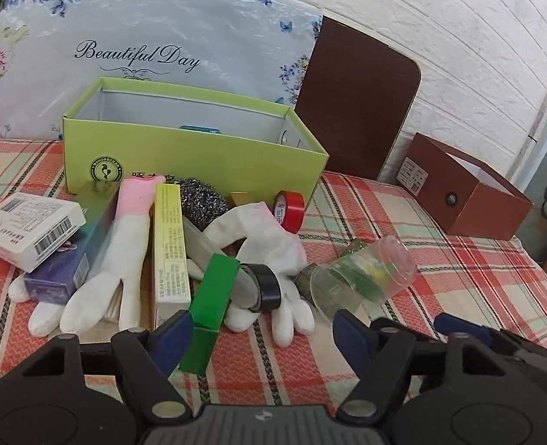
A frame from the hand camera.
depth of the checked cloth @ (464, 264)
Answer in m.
0.453

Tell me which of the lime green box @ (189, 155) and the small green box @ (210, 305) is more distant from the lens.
lime green box

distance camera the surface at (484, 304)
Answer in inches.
15.3

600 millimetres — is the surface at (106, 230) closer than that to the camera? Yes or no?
yes

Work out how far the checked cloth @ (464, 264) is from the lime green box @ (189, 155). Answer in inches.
17.2

